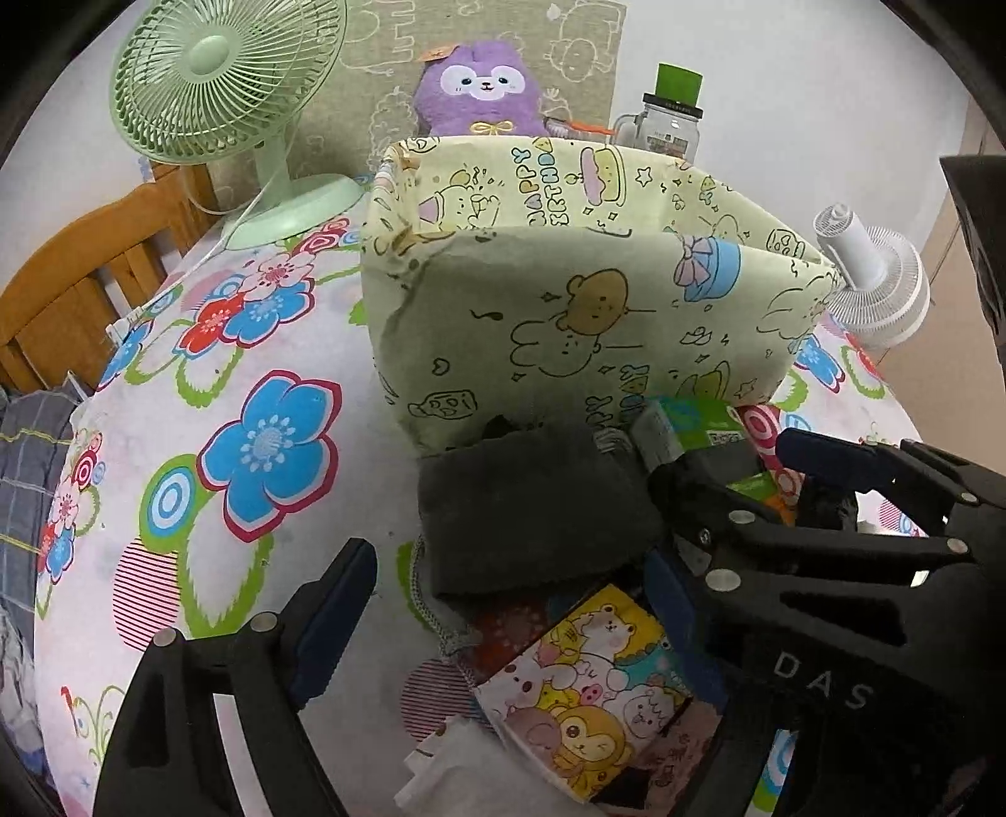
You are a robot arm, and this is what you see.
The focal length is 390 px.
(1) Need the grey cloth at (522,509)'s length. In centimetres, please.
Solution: 7.7
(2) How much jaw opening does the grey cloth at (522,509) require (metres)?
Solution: 0.052
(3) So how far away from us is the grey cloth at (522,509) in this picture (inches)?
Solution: 4.8
